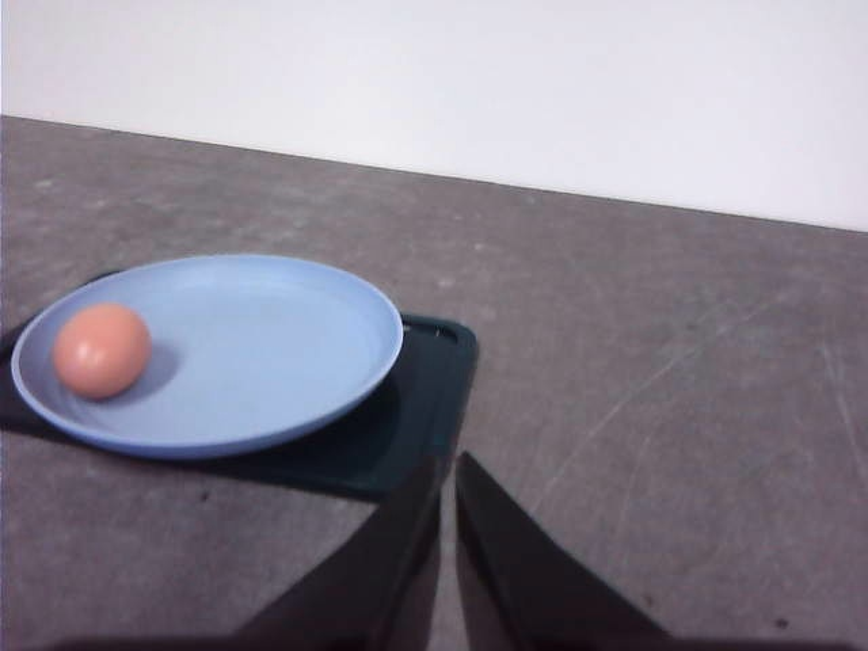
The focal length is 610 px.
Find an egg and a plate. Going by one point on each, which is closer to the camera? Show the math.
Egg: at (101, 353), depth ≈ 29.7 cm
Plate: at (273, 345), depth ≈ 37.0 cm
Depths: 29.7 < 37.0
Answer: egg
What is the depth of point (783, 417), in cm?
37.1
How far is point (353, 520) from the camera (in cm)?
27.4
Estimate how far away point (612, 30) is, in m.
0.625
